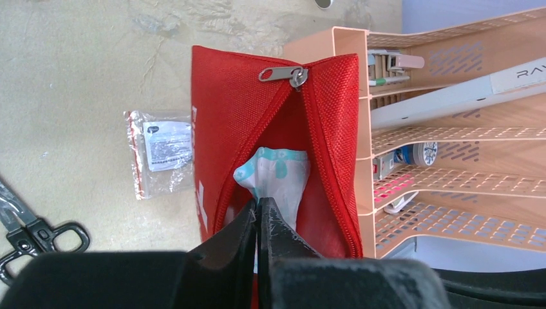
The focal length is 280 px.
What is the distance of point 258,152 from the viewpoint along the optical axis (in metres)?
0.14

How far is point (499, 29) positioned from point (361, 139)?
0.989 feet

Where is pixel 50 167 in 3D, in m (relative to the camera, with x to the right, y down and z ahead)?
(-0.195, 0.008, 0.235)

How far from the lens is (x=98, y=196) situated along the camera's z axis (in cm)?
25.9

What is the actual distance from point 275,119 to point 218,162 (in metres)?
0.04

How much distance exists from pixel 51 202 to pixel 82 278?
0.885 feet

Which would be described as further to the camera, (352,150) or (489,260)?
(489,260)

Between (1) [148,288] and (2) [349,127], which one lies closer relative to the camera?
(1) [148,288]

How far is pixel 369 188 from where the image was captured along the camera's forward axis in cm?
38.4

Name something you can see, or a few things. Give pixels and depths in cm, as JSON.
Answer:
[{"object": "red zippered fabric pouch", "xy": [232, 122], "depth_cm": 14.3}]

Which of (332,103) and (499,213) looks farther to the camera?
(499,213)

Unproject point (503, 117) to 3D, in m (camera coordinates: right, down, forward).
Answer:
(0.373, -0.065, 0.449)

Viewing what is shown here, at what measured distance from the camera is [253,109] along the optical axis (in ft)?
0.44

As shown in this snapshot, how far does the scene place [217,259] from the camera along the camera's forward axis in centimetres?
7.4

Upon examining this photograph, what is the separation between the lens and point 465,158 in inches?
20.13

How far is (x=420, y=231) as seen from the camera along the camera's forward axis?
0.48 m

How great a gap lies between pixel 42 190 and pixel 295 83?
24.3 centimetres

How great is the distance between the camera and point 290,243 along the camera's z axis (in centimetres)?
8.9
